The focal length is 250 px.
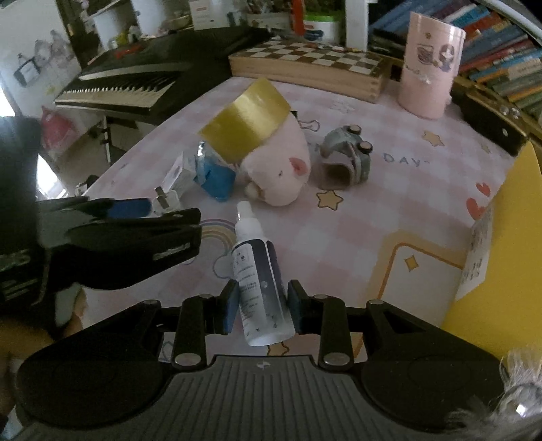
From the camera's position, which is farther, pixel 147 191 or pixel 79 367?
pixel 147 191

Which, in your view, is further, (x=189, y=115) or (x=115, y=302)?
(x=189, y=115)

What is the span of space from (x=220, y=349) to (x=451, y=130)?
421 mm

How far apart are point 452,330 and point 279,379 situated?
0.16 m

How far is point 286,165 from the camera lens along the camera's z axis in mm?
202

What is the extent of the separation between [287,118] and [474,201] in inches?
9.11

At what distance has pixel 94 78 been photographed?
66.1 cm

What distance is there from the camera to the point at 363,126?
304 mm

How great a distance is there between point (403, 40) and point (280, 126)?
442 mm

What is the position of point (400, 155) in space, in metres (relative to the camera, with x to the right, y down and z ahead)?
(0.167, -0.084, 0.265)

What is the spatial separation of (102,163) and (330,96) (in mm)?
1859

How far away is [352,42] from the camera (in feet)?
1.27

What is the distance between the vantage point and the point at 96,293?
20.6 centimetres

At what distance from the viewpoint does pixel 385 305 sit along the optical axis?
0.08 m

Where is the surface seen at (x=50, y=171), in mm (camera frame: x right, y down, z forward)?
(-1953, -498, 1701)

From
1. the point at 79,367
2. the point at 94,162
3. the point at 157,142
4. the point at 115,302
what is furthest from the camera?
the point at 94,162

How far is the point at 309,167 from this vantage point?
0.21 m

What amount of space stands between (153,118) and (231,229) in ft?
1.04

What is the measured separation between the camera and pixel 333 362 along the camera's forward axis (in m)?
0.06

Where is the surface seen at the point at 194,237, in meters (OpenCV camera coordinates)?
(-0.041, 0.007, 0.150)

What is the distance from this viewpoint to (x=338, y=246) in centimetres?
20.9

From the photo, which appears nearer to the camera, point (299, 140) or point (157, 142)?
point (299, 140)

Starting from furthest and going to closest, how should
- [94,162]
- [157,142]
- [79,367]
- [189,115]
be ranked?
1. [94,162]
2. [189,115]
3. [157,142]
4. [79,367]
